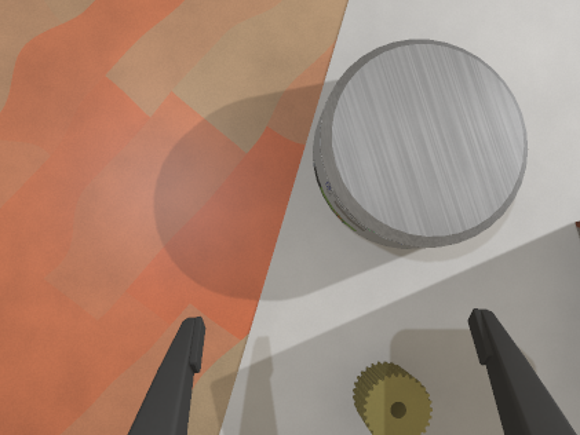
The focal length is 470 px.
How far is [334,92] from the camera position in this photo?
183mm

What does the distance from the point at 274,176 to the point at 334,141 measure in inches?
1.67

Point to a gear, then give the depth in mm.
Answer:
[382, 394], 183 mm

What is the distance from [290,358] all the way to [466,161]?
11.1 centimetres

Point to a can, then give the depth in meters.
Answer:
[419,146], 0.180 meters

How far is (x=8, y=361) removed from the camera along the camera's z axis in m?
0.198

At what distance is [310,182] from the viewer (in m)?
0.212

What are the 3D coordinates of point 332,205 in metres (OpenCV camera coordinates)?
(0.018, -0.005, 0.199)

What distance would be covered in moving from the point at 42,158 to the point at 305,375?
149 millimetres

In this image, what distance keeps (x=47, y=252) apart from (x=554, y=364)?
23.0 cm

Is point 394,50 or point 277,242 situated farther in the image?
point 277,242

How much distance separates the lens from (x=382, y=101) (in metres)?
0.181

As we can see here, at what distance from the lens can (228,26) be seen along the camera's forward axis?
8.53 inches

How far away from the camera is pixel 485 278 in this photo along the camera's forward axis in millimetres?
213

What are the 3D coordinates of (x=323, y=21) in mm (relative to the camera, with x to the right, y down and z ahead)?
(16, -93, 220)

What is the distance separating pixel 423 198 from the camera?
17.8 centimetres

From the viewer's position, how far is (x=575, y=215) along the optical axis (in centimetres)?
21.8
